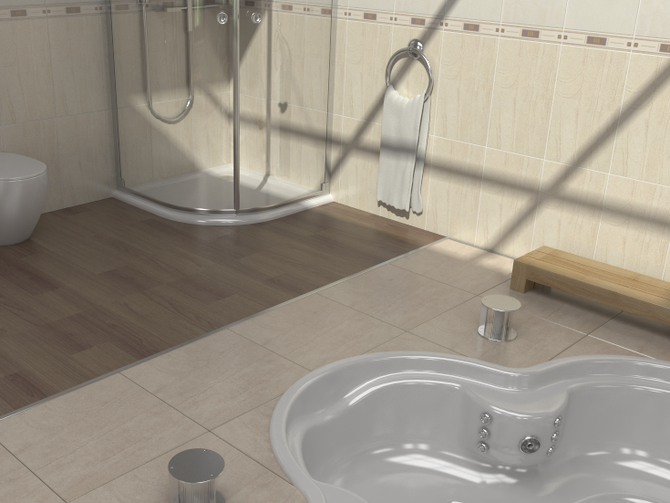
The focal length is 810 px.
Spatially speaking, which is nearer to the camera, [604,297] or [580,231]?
[604,297]

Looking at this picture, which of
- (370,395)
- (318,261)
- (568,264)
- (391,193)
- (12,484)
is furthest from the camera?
(391,193)

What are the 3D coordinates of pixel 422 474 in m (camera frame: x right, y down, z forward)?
(0.32, 0.81, 2.96)

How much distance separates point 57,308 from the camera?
322 centimetres

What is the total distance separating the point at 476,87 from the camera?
387cm

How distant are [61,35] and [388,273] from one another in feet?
6.82

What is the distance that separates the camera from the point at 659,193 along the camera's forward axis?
342cm

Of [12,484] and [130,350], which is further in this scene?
[130,350]

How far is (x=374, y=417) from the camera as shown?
2947mm

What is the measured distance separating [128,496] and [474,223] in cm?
241

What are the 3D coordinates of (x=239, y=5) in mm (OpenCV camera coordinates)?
(-460, -1175, 3886)

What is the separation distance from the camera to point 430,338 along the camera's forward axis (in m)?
3.13

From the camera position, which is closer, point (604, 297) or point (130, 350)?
point (130, 350)

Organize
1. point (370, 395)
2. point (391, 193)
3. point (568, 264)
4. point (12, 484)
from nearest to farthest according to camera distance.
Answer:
1. point (12, 484)
2. point (370, 395)
3. point (568, 264)
4. point (391, 193)

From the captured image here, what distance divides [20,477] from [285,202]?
2.47m

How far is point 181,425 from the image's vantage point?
2491mm

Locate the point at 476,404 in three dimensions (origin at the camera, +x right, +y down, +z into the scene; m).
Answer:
(0.49, 0.53, 2.84)

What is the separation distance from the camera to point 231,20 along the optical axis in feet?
12.8

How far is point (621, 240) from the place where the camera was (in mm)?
3583

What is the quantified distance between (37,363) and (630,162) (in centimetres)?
250

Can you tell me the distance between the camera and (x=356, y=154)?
4.47 meters

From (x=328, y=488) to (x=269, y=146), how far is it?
2.29m

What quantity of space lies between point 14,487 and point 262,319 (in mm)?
1256
